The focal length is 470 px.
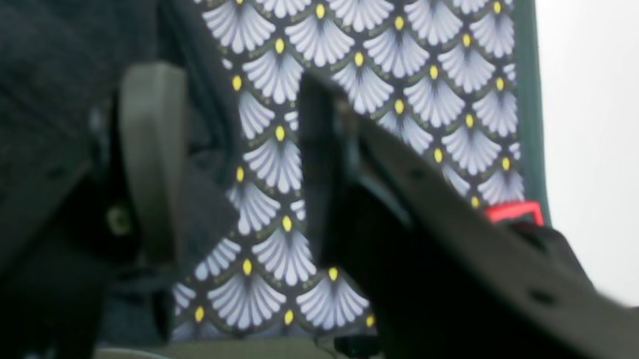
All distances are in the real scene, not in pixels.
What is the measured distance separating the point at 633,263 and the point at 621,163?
0.051m

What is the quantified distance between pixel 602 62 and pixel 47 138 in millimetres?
275

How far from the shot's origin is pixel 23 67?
0.141 m

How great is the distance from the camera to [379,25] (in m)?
0.223

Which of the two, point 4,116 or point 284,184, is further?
point 284,184

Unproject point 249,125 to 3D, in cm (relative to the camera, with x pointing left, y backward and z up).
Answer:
(3.1, -20.0, 2.4)

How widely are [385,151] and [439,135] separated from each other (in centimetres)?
15.1

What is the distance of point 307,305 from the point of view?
0.684ft

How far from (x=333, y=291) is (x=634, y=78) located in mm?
204

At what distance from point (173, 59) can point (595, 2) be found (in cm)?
23.3

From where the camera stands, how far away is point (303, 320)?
20.7 cm

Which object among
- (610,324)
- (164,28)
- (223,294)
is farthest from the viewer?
(223,294)

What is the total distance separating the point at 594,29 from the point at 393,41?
11.9cm

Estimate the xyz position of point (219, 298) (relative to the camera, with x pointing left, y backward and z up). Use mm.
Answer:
(42, -194, -49)

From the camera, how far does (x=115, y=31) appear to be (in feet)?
0.500

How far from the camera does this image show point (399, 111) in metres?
0.226

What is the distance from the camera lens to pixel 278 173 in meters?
0.205

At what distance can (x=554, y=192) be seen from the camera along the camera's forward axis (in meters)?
0.256

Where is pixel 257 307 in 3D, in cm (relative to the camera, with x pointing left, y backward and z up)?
(2.7, -20.0, -5.3)

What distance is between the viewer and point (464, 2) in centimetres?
24.0

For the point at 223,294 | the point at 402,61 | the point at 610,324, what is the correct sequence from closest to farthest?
the point at 610,324
the point at 223,294
the point at 402,61

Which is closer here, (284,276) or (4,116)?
(4,116)

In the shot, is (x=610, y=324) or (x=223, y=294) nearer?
(x=610, y=324)
